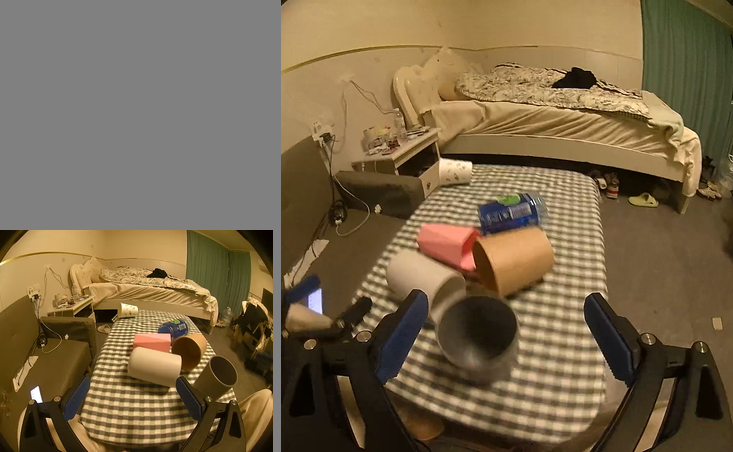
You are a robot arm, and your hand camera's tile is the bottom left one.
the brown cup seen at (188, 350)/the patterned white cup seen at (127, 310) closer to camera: brown cup
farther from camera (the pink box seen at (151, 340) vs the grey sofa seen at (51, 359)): grey sofa
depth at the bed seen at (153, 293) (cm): 113.9
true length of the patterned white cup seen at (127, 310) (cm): 9.2
